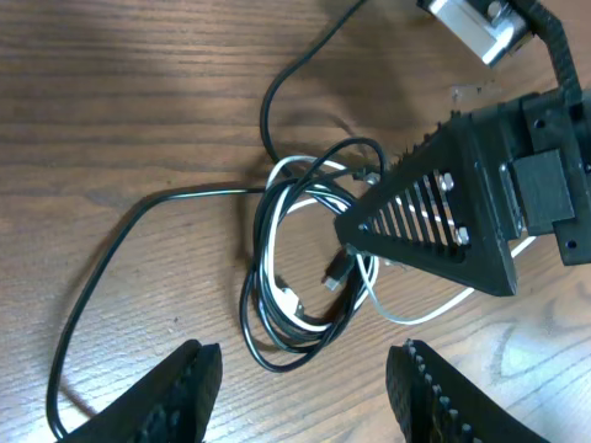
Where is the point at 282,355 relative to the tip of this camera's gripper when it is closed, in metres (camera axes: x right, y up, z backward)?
(-0.010, -0.053, -0.164)

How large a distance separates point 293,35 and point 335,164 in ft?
0.32

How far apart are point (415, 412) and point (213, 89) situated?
22.4 centimetres

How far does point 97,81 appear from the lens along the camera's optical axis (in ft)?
0.73

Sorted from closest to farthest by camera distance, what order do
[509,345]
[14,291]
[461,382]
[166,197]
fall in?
[461,382] → [14,291] → [166,197] → [509,345]

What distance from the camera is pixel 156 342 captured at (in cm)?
22.4

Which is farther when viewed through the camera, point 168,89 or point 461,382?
point 168,89

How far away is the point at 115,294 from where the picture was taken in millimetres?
216

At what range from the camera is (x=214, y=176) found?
249mm

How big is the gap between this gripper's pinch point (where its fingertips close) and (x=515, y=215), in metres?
0.10

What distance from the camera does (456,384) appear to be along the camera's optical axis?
0.07 meters

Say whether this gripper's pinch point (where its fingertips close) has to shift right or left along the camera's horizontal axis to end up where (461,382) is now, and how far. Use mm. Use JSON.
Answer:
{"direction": "right", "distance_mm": 28}

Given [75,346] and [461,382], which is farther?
[75,346]

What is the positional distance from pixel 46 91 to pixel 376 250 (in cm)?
18.6

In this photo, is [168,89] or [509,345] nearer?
[168,89]

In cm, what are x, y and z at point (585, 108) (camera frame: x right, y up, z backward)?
(11.2, 4.4, -15.0)

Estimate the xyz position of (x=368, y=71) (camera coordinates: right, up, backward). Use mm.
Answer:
(59, 120, -319)

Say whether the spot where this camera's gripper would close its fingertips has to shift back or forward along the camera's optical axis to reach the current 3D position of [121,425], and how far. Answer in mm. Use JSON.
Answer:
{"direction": "back", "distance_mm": 35}

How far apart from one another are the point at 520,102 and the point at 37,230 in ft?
0.73

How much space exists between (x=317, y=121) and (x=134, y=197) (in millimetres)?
137

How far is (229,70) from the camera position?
0.26 meters

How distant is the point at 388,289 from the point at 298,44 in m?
0.19

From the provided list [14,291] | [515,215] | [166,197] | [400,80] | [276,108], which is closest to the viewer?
[515,215]

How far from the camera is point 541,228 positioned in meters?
0.14

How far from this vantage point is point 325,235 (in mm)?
284

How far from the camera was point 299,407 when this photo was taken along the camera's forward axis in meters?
0.26

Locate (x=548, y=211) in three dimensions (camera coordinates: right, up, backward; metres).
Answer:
(0.091, 0.004, -0.140)
